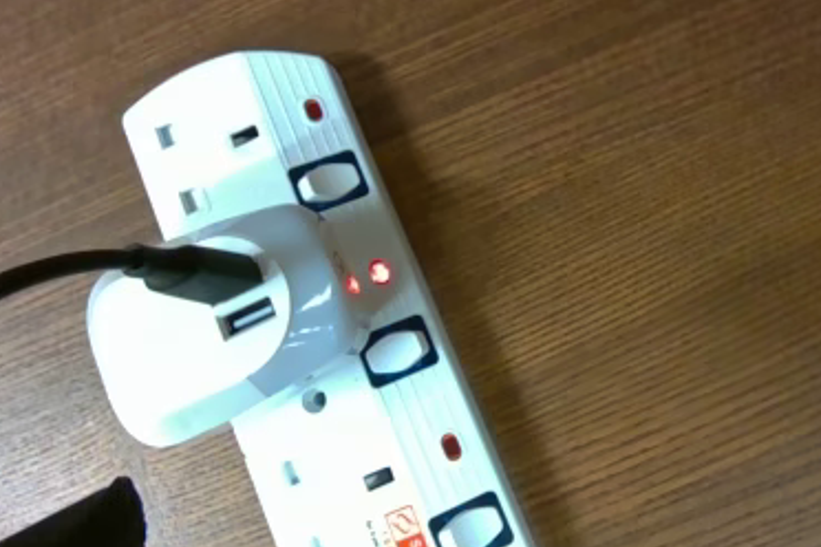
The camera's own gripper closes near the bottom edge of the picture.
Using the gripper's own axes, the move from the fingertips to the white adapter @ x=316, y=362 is 4.4 centimeters to the left, 2.6 centimeters down and 8.2 centimeters forward.
